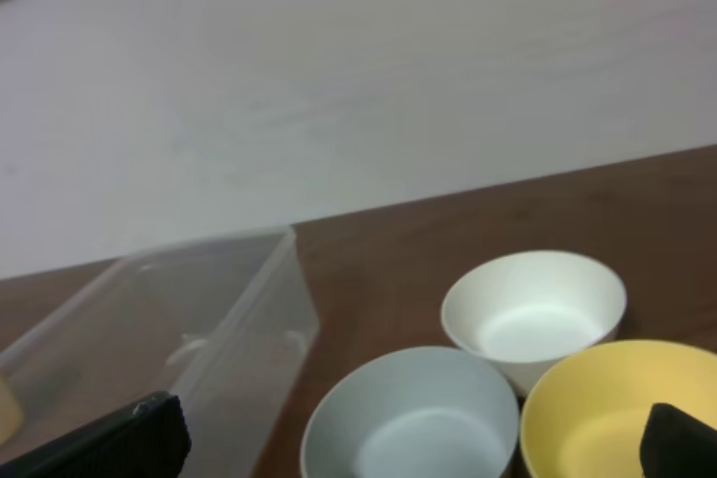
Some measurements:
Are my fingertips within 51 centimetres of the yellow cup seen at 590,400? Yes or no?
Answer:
Yes
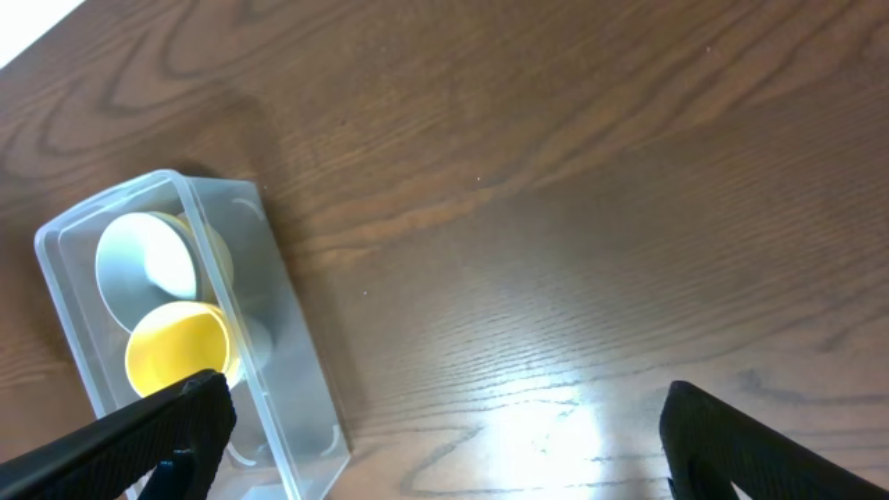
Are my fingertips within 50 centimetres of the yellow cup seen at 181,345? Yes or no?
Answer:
Yes
